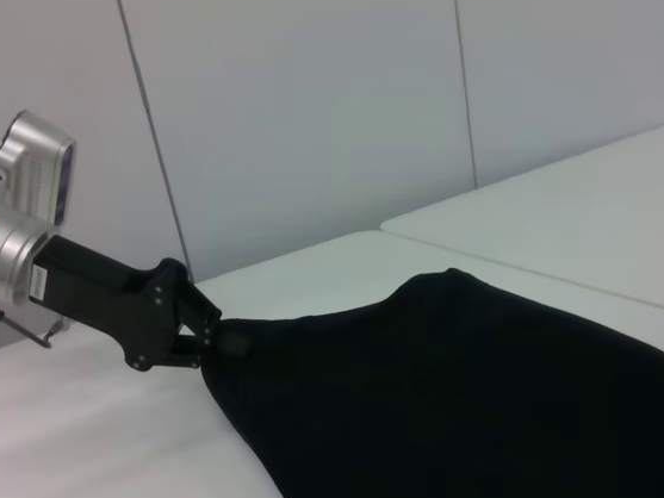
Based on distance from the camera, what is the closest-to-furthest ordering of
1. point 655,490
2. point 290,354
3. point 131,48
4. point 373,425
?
point 655,490 → point 373,425 → point 290,354 → point 131,48

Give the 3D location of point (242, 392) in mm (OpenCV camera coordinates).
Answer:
(-59, 96, 484)

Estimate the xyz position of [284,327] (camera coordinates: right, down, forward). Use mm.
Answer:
(-37, 61, 565)

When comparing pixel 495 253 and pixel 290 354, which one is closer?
pixel 290 354

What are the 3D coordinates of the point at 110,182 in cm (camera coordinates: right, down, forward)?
(-23.2, -6.9, 76.9)

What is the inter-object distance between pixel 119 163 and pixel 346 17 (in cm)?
30.4

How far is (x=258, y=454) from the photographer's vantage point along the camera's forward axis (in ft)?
1.355

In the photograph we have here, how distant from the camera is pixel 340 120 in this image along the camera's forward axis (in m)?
0.857

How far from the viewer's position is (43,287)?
18.98 inches

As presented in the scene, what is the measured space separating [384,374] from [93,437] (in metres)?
0.198

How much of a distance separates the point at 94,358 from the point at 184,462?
0.225 m

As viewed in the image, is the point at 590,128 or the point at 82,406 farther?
the point at 590,128

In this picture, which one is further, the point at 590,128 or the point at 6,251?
the point at 590,128

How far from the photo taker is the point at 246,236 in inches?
33.06

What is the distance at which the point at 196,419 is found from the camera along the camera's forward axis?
19.10 inches

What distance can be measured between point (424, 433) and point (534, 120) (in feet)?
2.203

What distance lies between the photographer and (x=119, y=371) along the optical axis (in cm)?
58.9

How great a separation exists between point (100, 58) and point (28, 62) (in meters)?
0.067

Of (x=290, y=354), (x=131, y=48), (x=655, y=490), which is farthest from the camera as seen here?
(x=131, y=48)

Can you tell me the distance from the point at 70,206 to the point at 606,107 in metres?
0.719

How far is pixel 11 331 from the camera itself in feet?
2.487

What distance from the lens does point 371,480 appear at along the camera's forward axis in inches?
14.52

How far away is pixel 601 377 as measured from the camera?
425 mm
